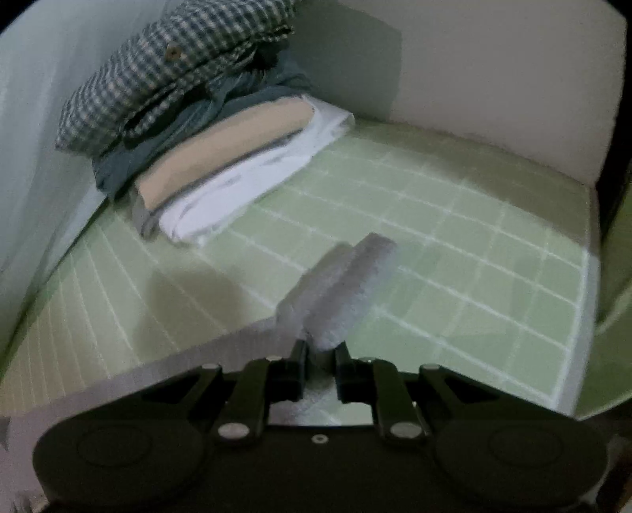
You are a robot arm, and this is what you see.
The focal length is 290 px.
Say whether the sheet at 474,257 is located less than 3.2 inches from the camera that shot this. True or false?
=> false
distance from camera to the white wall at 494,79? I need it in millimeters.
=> approximately 207 millimeters
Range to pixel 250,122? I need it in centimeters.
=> approximately 25 centimeters
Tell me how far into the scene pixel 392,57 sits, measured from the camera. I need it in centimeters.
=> approximately 26 centimeters
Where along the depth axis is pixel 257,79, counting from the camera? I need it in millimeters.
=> approximately 241 millimeters
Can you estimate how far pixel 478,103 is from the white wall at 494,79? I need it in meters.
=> approximately 0.04 meters
